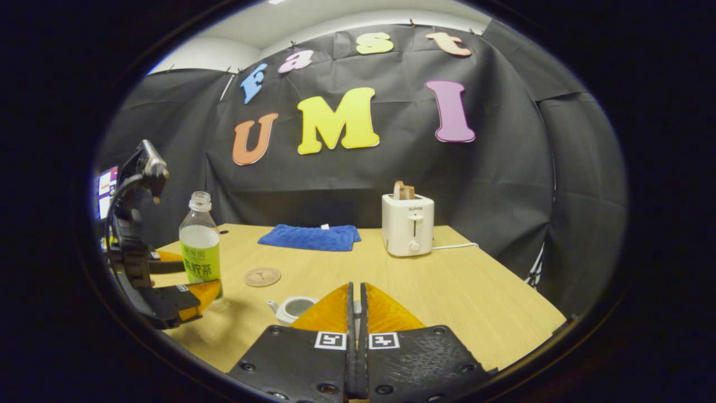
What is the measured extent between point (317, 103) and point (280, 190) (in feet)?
1.543

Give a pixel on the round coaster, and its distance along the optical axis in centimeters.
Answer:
(262, 277), 32.2 centimeters

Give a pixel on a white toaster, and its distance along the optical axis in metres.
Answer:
[408, 224], 0.419 metres

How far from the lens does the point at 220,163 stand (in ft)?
2.573

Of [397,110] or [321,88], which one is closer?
[397,110]

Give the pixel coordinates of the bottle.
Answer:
(200, 246)

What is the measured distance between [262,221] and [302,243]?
0.386 metres

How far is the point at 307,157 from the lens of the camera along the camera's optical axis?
693mm

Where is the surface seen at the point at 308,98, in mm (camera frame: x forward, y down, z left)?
(655, -570, 238)

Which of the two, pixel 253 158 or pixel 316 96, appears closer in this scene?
pixel 316 96

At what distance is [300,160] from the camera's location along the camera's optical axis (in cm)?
70.0

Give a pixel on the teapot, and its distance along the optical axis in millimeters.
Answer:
[291,309], 180 millimeters

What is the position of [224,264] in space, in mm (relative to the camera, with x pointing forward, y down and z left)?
(357, 178, 373)

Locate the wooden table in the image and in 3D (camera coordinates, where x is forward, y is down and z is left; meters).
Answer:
(447,291), at (0.260, 0.174, -0.158)

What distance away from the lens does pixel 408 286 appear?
302mm

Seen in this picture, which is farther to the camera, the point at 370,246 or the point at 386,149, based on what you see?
the point at 386,149

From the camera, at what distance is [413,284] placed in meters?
0.308

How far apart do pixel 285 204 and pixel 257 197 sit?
17.9 cm

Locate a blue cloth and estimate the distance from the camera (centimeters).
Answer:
(310,237), 57.8 centimeters

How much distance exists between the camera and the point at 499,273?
0.266m

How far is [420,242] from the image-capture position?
1.384 feet

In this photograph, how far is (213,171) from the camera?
0.812 meters

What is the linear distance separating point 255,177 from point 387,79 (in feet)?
2.603
